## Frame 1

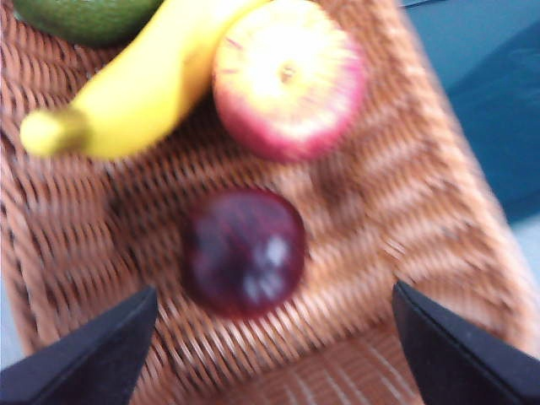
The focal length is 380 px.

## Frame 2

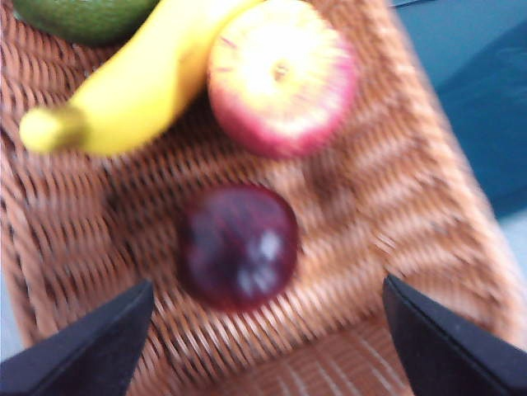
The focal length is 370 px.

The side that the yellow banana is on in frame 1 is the left.
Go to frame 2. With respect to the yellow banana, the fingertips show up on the right side of the frame.
